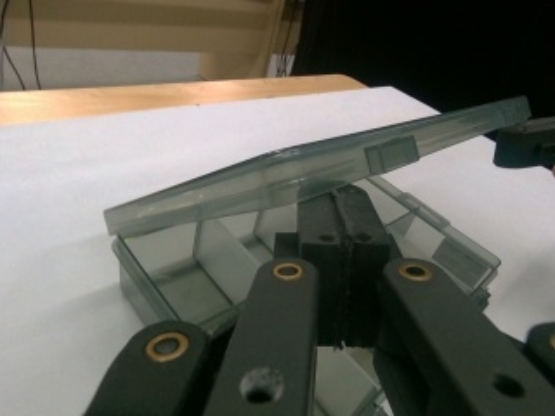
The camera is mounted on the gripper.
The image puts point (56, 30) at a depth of 130cm.
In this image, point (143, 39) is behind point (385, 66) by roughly 20cm.
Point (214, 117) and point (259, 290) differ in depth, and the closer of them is point (259, 290).
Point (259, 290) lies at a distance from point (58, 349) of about 15cm.
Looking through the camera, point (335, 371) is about 16cm away.
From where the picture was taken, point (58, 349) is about 17cm away.
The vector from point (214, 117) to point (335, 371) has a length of 31cm.
